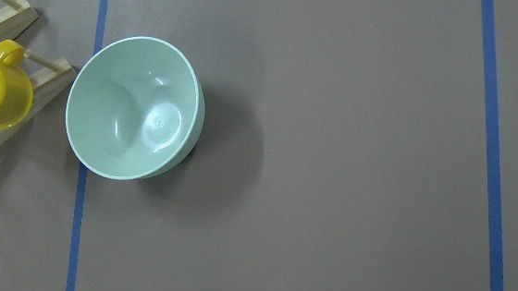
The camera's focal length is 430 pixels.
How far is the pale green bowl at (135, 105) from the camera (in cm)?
40.5
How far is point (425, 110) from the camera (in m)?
0.383
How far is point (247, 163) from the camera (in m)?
0.414
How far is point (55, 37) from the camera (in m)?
0.493
